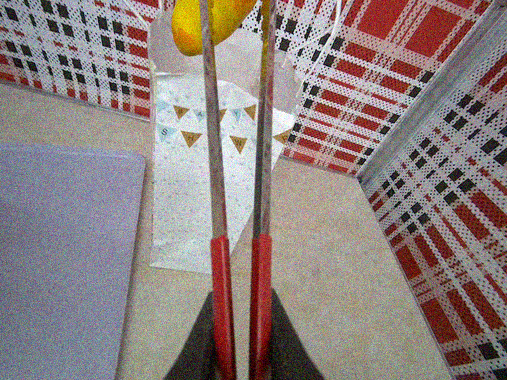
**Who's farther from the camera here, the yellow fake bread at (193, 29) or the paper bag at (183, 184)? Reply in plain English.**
Between the yellow fake bread at (193, 29) and the paper bag at (183, 184), the greater distance from the camera belongs to the paper bag.

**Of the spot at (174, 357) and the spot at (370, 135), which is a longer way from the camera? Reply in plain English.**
From the camera's viewpoint, the farther of the spot at (174, 357) and the spot at (370, 135) is the spot at (370, 135).

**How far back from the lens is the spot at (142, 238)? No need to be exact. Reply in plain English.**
The z-distance from the camera to the spot at (142, 238) is 0.33 meters.

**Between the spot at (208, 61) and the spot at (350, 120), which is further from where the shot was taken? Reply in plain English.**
In this photo, of the spot at (350, 120) and the spot at (208, 61), the more distant one is the spot at (350, 120).

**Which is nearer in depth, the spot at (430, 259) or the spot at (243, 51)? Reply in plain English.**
When the spot at (430, 259) and the spot at (243, 51) are compared by distance to the camera, the closer is the spot at (243, 51).

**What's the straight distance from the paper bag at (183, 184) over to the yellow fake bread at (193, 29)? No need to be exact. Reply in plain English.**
The segment joining the paper bag at (183, 184) and the yellow fake bread at (193, 29) has a length of 0.12 meters.

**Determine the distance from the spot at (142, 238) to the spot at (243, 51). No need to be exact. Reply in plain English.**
The spot at (142, 238) and the spot at (243, 51) sit about 0.31 meters from each other.

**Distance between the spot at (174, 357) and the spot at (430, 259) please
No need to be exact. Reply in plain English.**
The distance from the spot at (174, 357) to the spot at (430, 259) is 0.52 meters.

